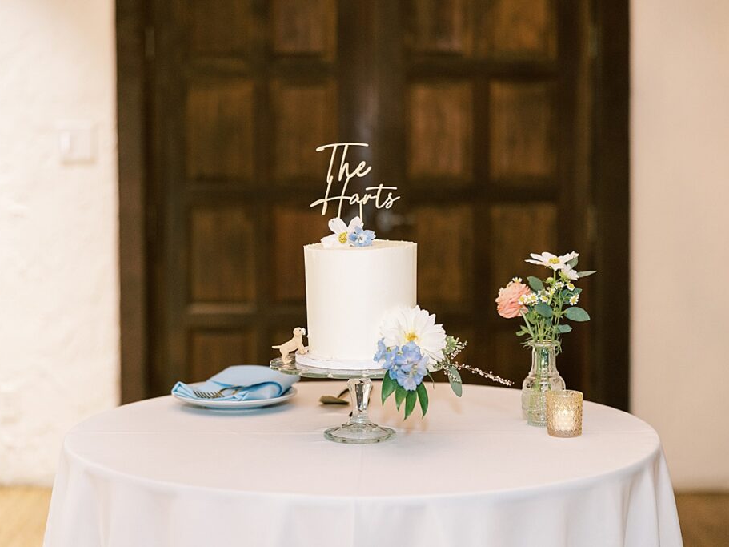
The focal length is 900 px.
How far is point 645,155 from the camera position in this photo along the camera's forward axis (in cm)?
332

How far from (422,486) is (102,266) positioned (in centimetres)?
237

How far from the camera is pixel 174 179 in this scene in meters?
3.43

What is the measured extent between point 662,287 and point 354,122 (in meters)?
1.30

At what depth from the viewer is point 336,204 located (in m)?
3.44

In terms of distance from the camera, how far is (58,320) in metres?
3.38

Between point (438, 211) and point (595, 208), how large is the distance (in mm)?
586

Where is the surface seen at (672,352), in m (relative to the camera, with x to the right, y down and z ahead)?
(1.14, 0.29, 3.36)

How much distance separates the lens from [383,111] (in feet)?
11.2

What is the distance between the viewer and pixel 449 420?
5.73 feet

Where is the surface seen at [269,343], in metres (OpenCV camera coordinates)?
(-0.36, 0.27, 3.43)

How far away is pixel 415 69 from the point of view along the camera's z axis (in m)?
3.40

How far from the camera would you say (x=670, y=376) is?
3.36m

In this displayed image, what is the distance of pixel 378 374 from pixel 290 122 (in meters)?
2.10

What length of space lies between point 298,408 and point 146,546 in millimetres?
554

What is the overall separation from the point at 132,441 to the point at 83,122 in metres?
2.06

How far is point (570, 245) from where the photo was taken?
3.40 m

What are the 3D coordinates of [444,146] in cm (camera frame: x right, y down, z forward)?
(30, -48, 342)
